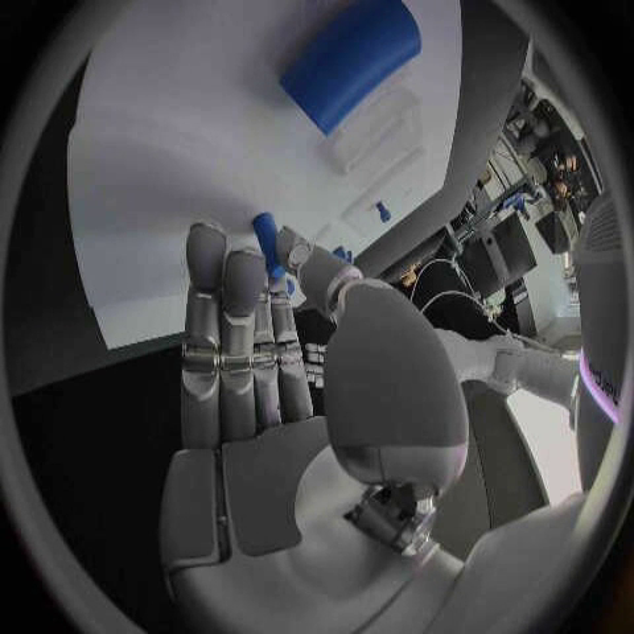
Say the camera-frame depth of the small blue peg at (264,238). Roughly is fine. 12 centimeters
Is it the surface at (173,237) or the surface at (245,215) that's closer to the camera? The surface at (173,237)
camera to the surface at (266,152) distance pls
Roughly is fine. 8 centimeters
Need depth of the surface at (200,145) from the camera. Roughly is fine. 6 centimeters
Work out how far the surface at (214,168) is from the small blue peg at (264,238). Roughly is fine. 5 centimeters
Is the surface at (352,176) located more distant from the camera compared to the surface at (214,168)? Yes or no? Yes
